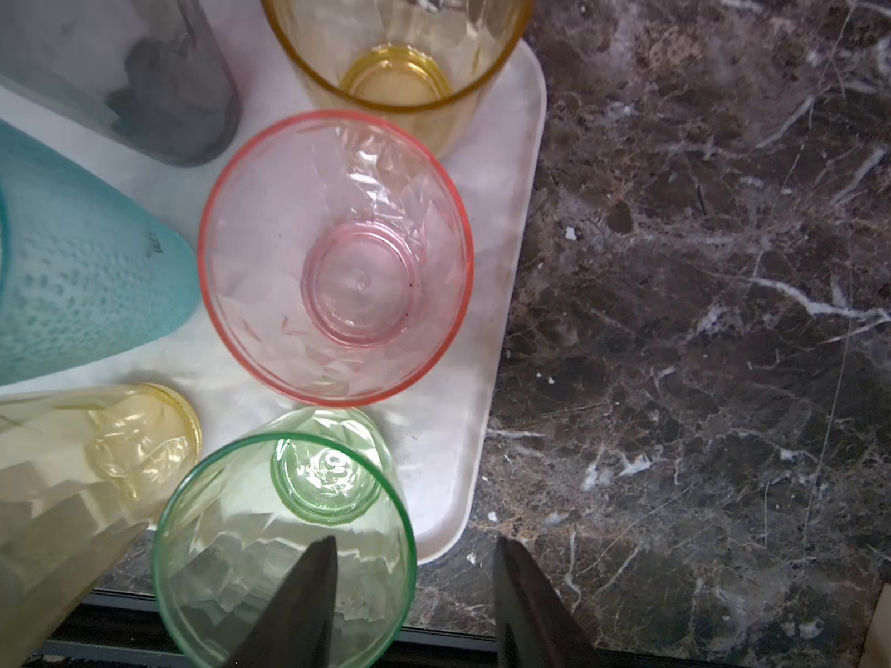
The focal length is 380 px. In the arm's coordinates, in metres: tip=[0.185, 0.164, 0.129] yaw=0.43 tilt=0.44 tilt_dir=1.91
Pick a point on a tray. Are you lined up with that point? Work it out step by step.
Tray: pixel (434, 421)
Going straight down, the gripper lands at: (405, 433)
Offset right in the image ~ 0.016 m
Offset up in the image ~ 0.007 m
Image right, in the arm's axes = (cos(yaw), sin(yaw)) = (cos(0.43), sin(0.43)) = (0.909, 0.417)
Image up, in the arm's axes = (-sin(yaw), cos(yaw)) = (-0.417, 0.909)
Move = offset right * image right + offset up * image up = 0.016 * (0.909, 0.417) + 0.007 * (-0.417, 0.909) = (0.012, 0.013) m
New position = tip + move = (0.185, 0.164) + (0.012, 0.013) = (0.197, 0.177) m
Length of the move = sqrt(0.012**2 + 0.013**2) = 0.018 m
Lined up (within 0.02 m)? 0.018 < 0.02, so yes
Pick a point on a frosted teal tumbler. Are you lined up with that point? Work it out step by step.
Frosted teal tumbler: pixel (36, 276)
Going straight down, the gripper lands at: (405, 433)
Offset right in the image ~ -0.095 m
Offset up in the image ~ 0.066 m
Image right, in the arm's axes = (cos(yaw), sin(yaw)) = (cos(0.43), sin(0.43)) = (0.909, 0.417)
Image up, in the arm's axes = (-sin(yaw), cos(yaw)) = (-0.417, 0.909)
Move = offset right * image right + offset up * image up = -0.095 * (0.909, 0.417) + 0.066 * (-0.417, 0.909) = (-0.114, 0.020) m
New position = tip + move = (0.185, 0.164) + (-0.114, 0.020) = (0.071, 0.184) m
Length of the move = sqrt((-0.114)**2 + 0.020**2) = 0.116 m
Lined up (within 0.02 m)? 0.116 >= 0.02, so no
